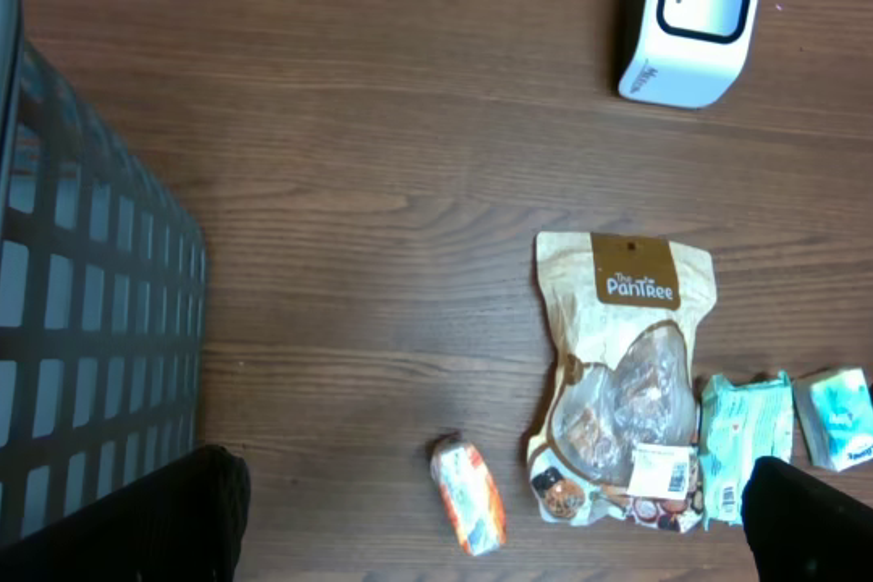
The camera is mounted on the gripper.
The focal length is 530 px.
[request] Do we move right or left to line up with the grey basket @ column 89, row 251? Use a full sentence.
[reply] In the photo, the grey basket @ column 89, row 251 is found to the left of the gripper.
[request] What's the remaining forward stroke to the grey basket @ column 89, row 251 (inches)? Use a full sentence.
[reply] Depth-wise, along the approach, the grey basket @ column 89, row 251 lies in front of the fingers by 5 inches.
